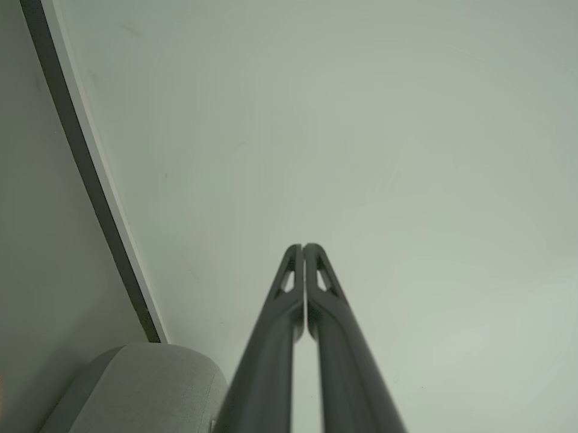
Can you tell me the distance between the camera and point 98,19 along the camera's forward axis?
20.47 inches

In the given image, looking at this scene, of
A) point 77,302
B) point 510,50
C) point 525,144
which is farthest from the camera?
point 77,302

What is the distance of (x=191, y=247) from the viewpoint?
0.74m

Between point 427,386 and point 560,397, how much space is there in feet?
1.72

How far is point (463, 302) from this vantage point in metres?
0.78

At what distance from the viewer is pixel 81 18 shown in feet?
1.70

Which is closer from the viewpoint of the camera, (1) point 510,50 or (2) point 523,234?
(1) point 510,50

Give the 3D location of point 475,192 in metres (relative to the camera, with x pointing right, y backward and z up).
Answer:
(0.411, -0.632, 0.054)

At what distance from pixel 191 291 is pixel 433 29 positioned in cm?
81.1

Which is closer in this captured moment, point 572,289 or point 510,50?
point 510,50

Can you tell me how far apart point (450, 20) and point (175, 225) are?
69.1cm

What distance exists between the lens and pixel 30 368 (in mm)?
523

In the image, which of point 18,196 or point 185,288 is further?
point 185,288

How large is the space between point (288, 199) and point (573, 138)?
596 millimetres

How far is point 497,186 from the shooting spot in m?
0.62

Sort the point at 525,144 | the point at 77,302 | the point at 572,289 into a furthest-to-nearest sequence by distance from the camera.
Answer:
the point at 572,289 > the point at 77,302 > the point at 525,144

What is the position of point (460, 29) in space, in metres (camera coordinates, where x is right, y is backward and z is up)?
(0.296, -0.498, 0.324)

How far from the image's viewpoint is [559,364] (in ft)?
2.90

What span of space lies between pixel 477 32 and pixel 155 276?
0.90m

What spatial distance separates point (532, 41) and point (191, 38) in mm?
599

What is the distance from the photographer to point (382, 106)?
567 mm

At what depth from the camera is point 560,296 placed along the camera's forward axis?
74.5cm

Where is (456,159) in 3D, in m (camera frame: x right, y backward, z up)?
(0.349, -0.603, 0.120)
